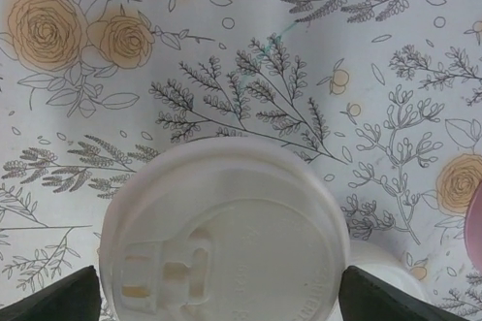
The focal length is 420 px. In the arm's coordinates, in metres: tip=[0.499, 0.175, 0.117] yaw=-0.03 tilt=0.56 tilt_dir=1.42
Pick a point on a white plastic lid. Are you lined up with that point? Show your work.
White plastic lid: pixel (224, 240)
Spot straight below the gripper: (218, 275)
Offset right in the picture ≈ 0.001 m
Offset up in the picture ≈ 0.017 m
Picture right, in the arm's axes = (cos(yaw), sin(yaw)) = (cos(-0.03), sin(-0.03)) = (1.000, -0.030)
Picture up, in the arm's axes = (-sin(yaw), cos(yaw)) = (0.030, 1.000)
Move = offset right × picture right + offset up × picture up = 0.001 × (1.000, -0.030) + 0.017 × (0.030, 1.000) = (0.002, 0.017) m
Target = tip + move = (0.499, 0.175) + (0.002, 0.017) = (0.501, 0.192) m
Distance to move = √(0.002² + 0.017²) = 0.017 m
Lined up (within 0.02 m)? 0.017 < 0.02, so yes
